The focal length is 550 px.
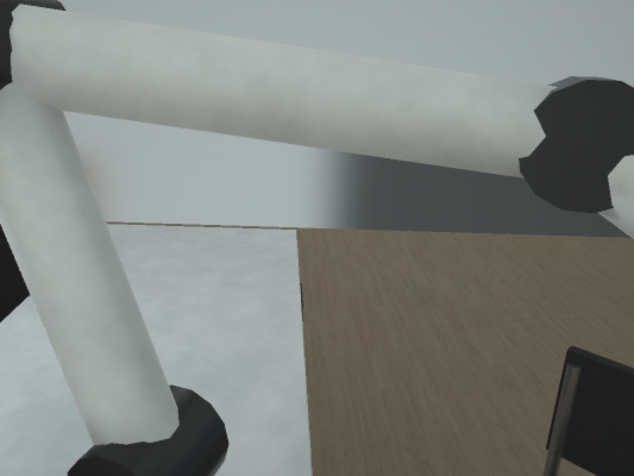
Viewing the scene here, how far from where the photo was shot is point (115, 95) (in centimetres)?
33.6

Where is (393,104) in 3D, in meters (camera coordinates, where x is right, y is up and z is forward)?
(0.048, 0.085, 0.347)

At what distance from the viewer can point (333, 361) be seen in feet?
8.700

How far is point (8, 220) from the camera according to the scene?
0.342 m

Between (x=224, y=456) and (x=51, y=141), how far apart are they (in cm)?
27.5

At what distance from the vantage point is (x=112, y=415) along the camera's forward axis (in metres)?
0.366

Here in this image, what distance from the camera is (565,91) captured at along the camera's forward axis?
34.8cm

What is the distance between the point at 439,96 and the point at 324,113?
7.4cm

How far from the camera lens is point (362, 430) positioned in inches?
85.74

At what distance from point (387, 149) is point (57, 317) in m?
0.246

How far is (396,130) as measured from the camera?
0.353 metres

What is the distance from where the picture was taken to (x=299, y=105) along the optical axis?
34.3 cm

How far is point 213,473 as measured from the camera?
0.423 m

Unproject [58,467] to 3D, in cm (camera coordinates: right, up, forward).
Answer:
(-29.7, -26.3, 61.2)

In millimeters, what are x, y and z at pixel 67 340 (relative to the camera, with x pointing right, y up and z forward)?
(-167, -69, 356)
